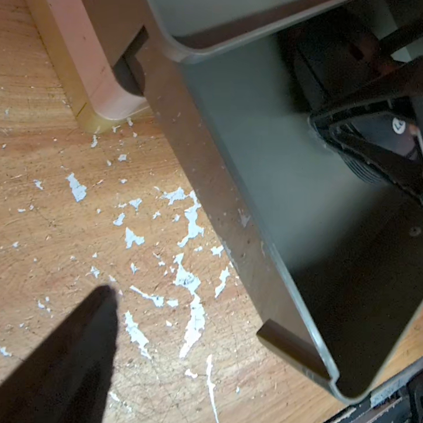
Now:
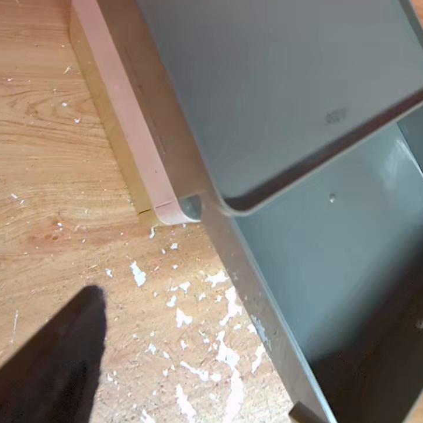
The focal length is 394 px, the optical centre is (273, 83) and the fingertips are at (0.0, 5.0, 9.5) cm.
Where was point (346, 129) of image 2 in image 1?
out of view
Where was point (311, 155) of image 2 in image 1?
[292, 2]
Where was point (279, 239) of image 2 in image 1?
[249, 133]
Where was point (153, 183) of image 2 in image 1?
[84, 57]
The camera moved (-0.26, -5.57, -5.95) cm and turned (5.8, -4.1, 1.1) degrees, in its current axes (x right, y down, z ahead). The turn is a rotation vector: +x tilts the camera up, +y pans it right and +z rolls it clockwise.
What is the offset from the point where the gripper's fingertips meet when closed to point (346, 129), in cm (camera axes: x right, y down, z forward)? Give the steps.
In image 1: out of view, so can't triangulate
Depth ≈ 24.5 cm
Right of the camera ≈ 4.5 cm
Down from the camera ≈ 2.7 cm
Offset = (right, down, depth) − fingertips = (4.5, 2.7, 24.5) − (0.0, 5.0, 9.5) = (4.5, -2.3, 15.0) cm
Would the fingertips close on that exact spot? no
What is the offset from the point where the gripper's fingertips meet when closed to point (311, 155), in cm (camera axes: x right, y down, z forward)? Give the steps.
In image 1: (292, 2)
Lens distortion: small, but non-square pixels can throw off triangulation
Depth ≈ 22.6 cm
Right of the camera ≈ 2.1 cm
Down from the camera ≈ 3.9 cm
Offset = (right, down, depth) − fingertips = (2.1, 3.9, 22.6) − (0.0, 5.0, 9.5) = (2.1, -1.1, 13.1) cm
Would the fingertips close on that exact spot? no
